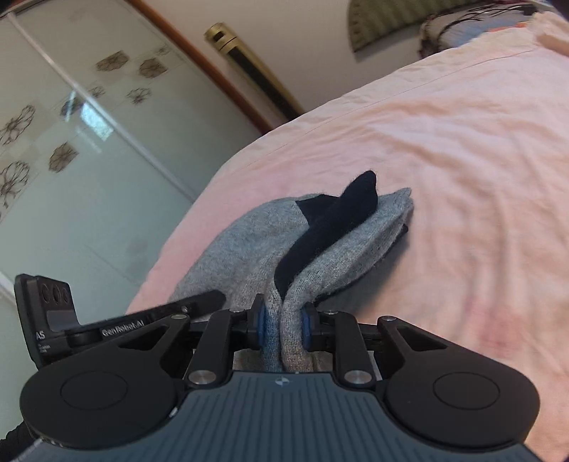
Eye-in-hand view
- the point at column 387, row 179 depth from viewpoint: 26.5 centimetres
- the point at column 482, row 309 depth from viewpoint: 12.3 centimetres
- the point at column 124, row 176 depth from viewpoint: 86.6 centimetres
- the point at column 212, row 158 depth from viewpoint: 125.4 centimetres
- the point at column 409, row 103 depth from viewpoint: 32.3 centimetres
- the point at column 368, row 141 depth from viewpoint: 33.9 centimetres
